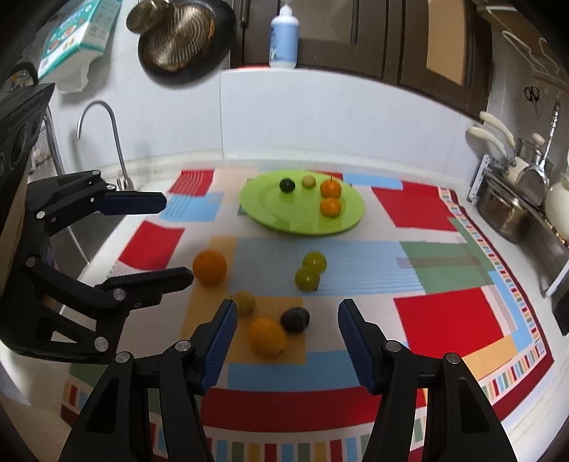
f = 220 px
<question>In terms of distance to the camera, which is greater: the mat located at column 332, row 323 or the plate located at column 302, row 213? Use a full sentence.</question>
<answer>Between the mat located at column 332, row 323 and the plate located at column 302, row 213, the object deeper in the scene is the plate.</answer>
<question>Of point column 314, row 329 and point column 240, row 379, is the latter farther from the camera? Yes or no?</question>
<answer>no</answer>
<question>What is the direct line distance between the plate located at column 302, row 213 and the mat located at column 332, row 323? No need to be exact. Use a full sentence.</question>
<answer>The real-world distance between the plate located at column 302, row 213 and the mat located at column 332, row 323 is approximately 20 centimeters.</answer>
<question>Which is closest to the camera between point column 360, row 282 and point column 271, row 107? Use a full sentence.</question>
<answer>Between point column 360, row 282 and point column 271, row 107, the one more in the foreground is point column 360, row 282.</answer>
<question>How far from the camera would you say point column 347, row 201 is? No need to be exact. Use a full sentence.</question>
<answer>From where the picture was taken, point column 347, row 201 is about 38 centimeters away.</answer>
<question>is point column 419, row 316 further away than 9 centimeters from cam
Yes or no?</question>
<answer>yes</answer>
<question>please estimate depth for point column 298, row 213
No need to be exact. Use a full sentence.</question>
<answer>The range from the camera to point column 298, row 213 is 36 centimeters.</answer>
<question>how far away is point column 314, row 329 from point column 298, row 213
No need to be exact. Use a full sentence.</question>
<answer>A straight line from point column 298, row 213 to point column 314, row 329 would be 20 centimeters long.</answer>
